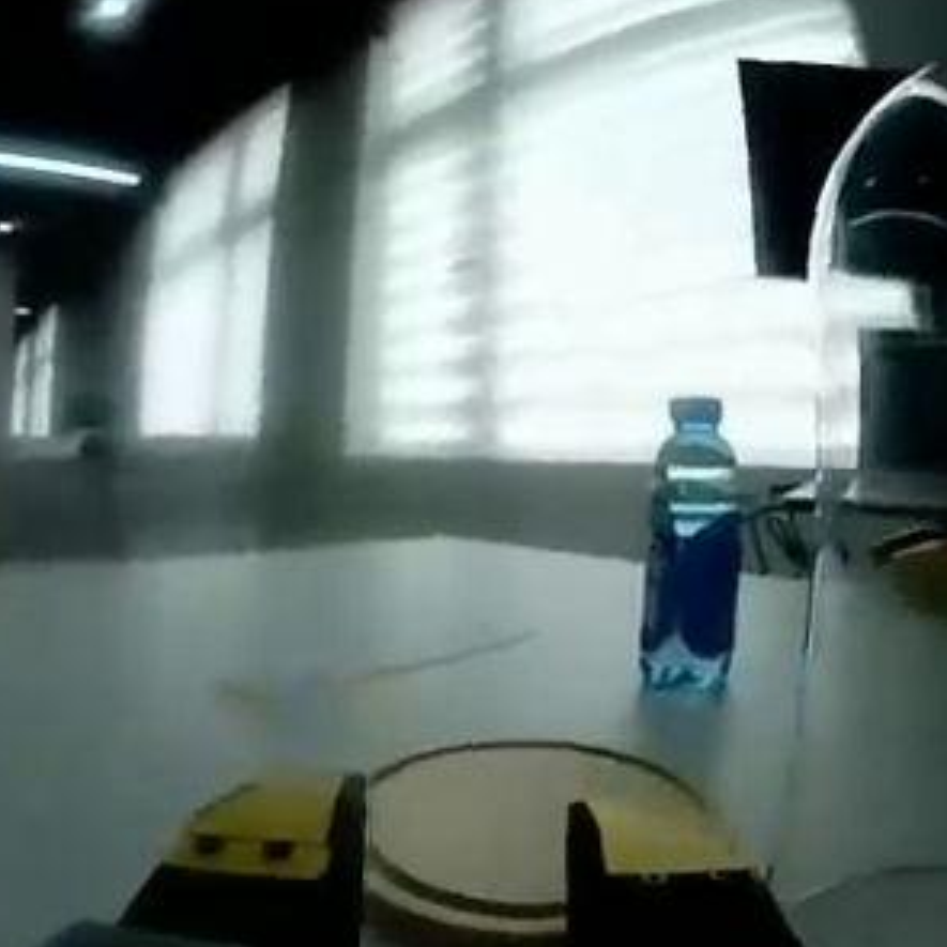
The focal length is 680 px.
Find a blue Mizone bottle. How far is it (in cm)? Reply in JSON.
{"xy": [698, 518], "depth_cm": 46.3}
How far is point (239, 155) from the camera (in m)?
3.304
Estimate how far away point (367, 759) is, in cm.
35.8
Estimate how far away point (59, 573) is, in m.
0.850
